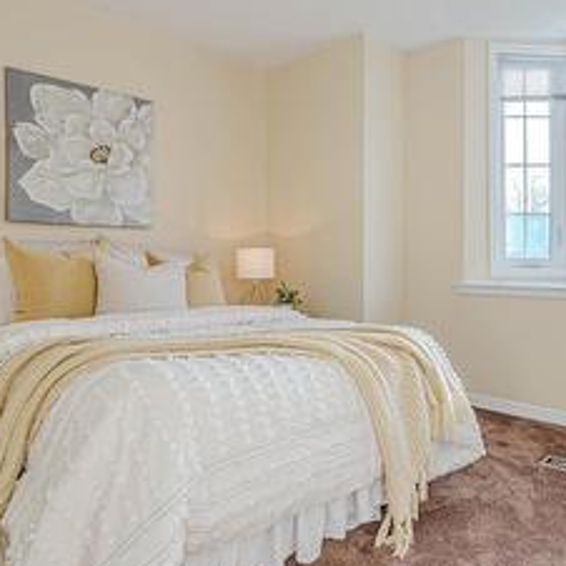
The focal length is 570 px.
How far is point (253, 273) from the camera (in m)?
3.717
